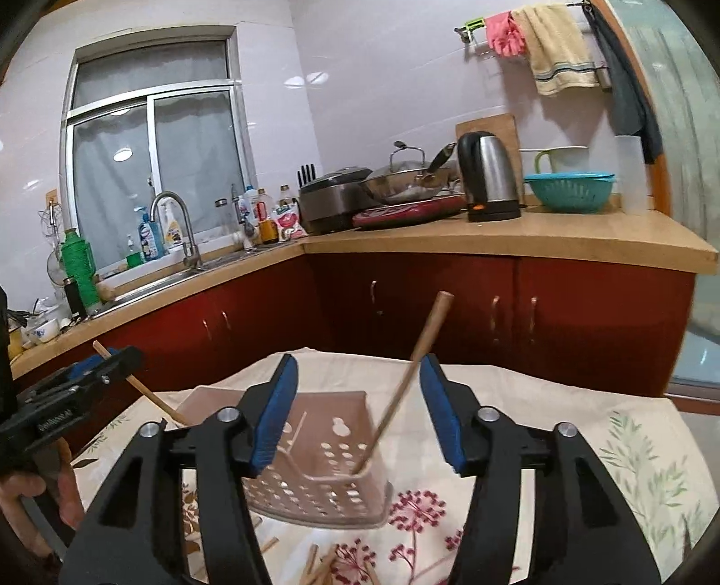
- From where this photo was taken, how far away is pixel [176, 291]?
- Close to 69.0 cm.
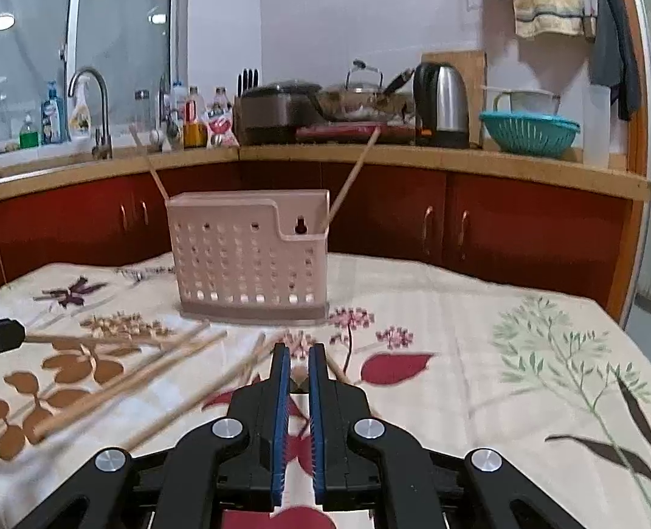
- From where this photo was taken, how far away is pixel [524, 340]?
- Close to 38.3 cm.
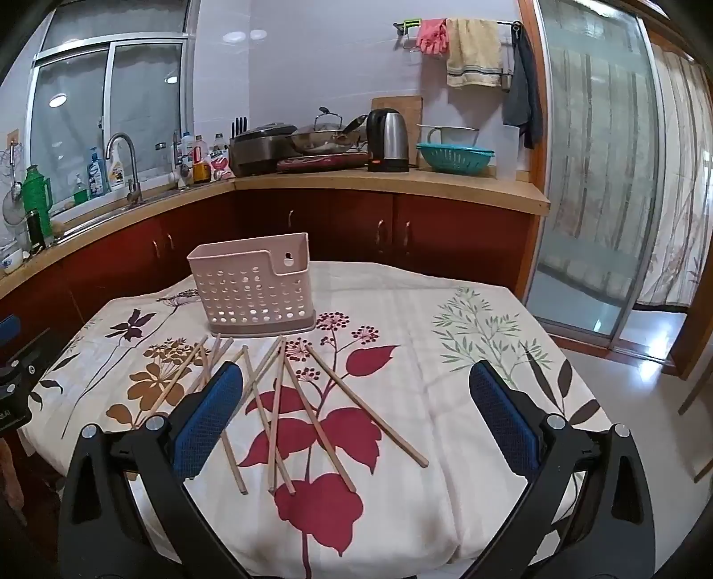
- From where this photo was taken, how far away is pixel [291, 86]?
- Close to 127.4 cm.
